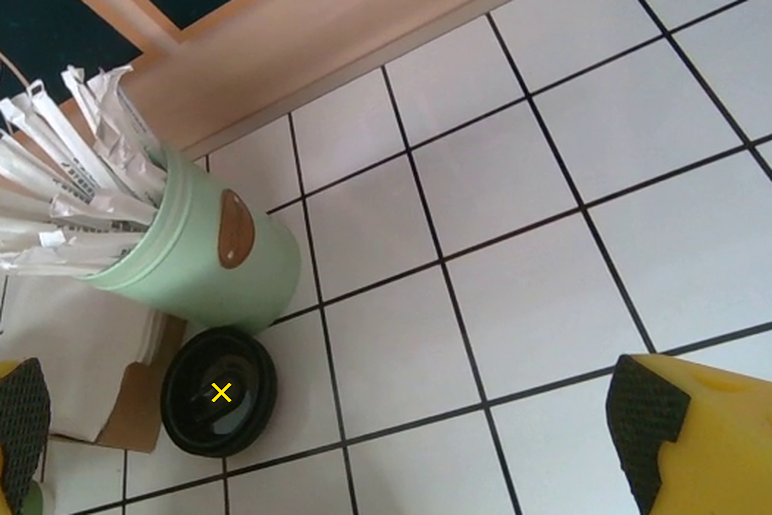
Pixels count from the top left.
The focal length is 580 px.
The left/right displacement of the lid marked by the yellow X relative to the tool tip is 72 mm to the left.
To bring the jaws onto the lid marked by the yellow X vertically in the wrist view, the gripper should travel 268 mm down.
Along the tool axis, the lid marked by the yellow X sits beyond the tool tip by 249 mm.
